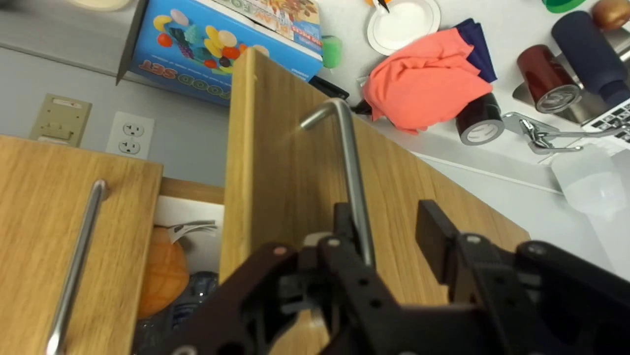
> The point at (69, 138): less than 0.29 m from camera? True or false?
false
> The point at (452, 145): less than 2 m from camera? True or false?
true
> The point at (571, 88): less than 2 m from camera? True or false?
true
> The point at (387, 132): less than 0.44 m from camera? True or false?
false
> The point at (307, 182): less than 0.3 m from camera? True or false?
true
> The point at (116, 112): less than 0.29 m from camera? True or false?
false
